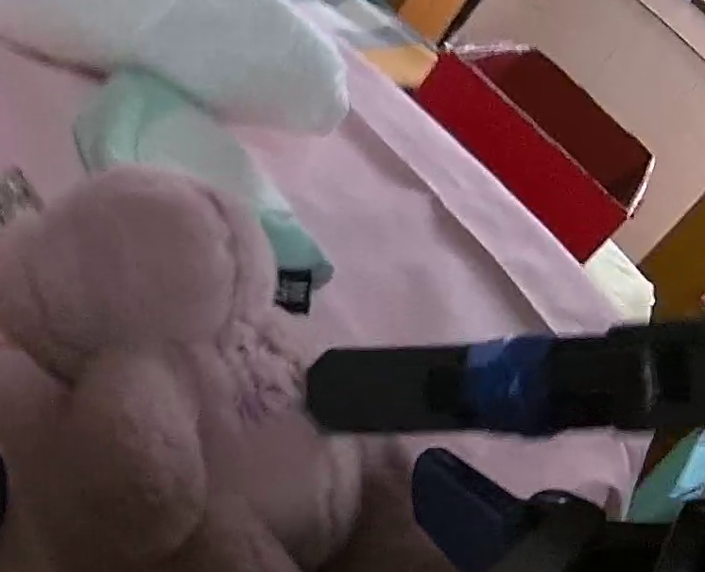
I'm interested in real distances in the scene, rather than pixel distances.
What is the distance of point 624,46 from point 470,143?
202.3cm

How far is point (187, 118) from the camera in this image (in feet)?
0.808

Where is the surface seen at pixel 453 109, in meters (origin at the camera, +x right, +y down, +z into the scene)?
(0.080, -0.134, 0.527)

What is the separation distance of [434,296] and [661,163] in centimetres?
230.9

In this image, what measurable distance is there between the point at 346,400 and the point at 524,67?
0.675 meters

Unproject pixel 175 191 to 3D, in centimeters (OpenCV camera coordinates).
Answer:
(-3.7, -2.0, 14.3)

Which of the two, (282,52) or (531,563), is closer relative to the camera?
(531,563)

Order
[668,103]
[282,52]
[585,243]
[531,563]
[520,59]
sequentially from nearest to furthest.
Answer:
[531,563] → [282,52] → [585,243] → [520,59] → [668,103]

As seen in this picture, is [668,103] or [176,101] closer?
[176,101]

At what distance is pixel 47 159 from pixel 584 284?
0.283m

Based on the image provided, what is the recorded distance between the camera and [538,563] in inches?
3.23

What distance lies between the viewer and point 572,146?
74.2cm

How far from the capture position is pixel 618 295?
707 mm

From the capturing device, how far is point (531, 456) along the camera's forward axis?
24.5 centimetres

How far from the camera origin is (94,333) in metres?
0.139

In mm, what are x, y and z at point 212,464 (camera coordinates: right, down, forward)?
(-27, 35, 132)

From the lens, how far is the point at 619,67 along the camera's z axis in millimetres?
2249

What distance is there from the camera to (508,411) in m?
0.129

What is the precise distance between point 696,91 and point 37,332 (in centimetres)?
247.4

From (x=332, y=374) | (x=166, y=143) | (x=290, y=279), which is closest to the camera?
(x=332, y=374)

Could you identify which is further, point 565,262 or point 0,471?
point 565,262

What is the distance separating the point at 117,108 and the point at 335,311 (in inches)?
4.01

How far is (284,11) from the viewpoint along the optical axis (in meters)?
0.263
